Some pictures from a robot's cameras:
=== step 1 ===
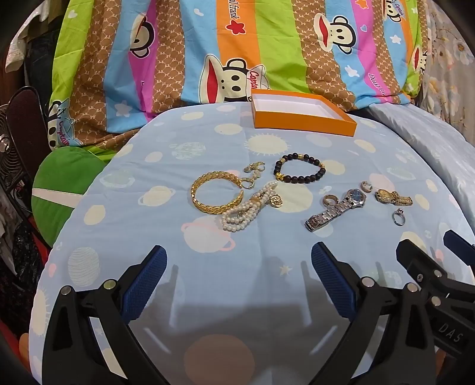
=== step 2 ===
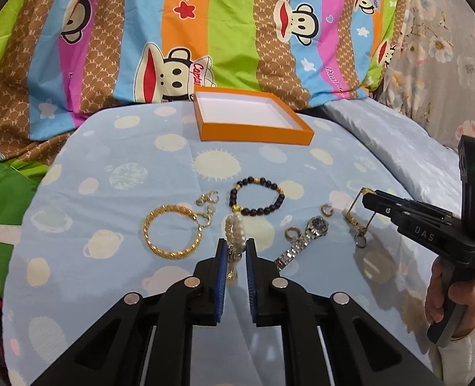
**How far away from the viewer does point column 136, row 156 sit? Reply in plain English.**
Somewhere near 25.1 cm.

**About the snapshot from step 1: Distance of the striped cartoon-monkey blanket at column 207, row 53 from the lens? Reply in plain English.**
The depth is 41.3 cm.

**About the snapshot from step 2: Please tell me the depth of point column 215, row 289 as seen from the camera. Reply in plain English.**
It's 7.3 cm away.

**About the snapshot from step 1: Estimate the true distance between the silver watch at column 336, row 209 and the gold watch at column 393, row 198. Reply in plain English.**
Looks like 10.3 cm.

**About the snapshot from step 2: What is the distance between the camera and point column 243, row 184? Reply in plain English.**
Close to 24.4 cm.

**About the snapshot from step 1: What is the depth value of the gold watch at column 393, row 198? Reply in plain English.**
Around 17.3 cm.

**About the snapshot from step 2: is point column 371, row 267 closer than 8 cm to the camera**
No.

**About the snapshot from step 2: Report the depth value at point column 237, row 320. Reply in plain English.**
13.5 cm, roughly.

